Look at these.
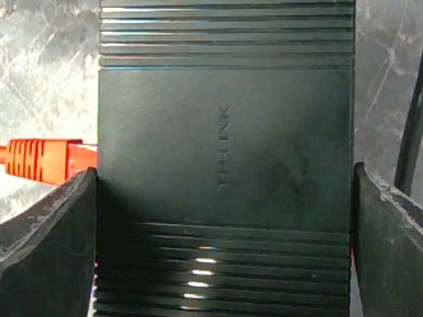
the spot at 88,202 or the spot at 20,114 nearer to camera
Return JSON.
{"result": "spot at 88,202"}
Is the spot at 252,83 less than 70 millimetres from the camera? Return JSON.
{"result": false}
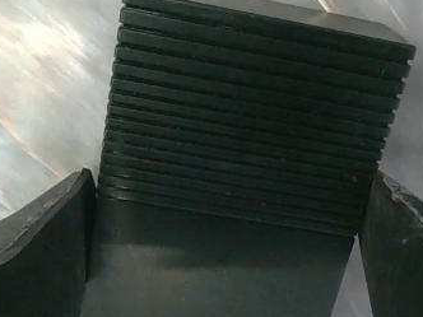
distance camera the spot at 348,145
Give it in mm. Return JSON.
{"result_mm": 128}
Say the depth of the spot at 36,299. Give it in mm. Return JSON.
{"result_mm": 102}
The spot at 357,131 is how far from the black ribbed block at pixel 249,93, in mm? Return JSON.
{"result_mm": 27}
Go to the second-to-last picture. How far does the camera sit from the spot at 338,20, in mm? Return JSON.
{"result_mm": 128}
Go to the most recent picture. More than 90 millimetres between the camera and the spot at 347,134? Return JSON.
{"result": true}
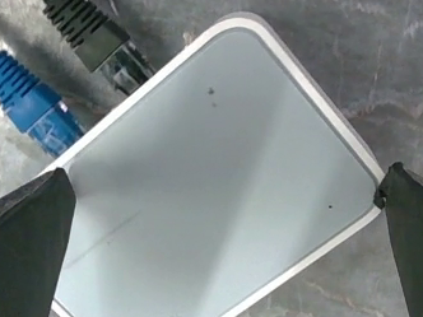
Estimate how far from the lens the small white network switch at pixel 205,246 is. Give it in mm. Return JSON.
{"result_mm": 157}
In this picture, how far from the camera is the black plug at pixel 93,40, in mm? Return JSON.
{"result_mm": 151}
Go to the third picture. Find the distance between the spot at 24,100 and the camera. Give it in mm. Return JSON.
{"result_mm": 157}
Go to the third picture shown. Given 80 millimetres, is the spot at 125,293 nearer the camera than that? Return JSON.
{"result": false}
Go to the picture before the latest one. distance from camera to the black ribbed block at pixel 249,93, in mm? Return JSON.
{"result_mm": 122}
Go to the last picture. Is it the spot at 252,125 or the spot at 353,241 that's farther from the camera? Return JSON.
{"result": "spot at 353,241"}
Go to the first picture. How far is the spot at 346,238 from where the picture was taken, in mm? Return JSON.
{"result_mm": 132}
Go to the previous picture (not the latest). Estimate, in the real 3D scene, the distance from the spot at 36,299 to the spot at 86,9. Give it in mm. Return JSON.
{"result_mm": 75}
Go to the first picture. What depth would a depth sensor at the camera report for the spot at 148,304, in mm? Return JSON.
{"result_mm": 142}
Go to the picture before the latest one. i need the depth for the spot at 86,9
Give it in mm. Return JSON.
{"result_mm": 142}
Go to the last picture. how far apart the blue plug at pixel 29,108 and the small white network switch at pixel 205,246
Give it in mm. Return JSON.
{"result_mm": 63}
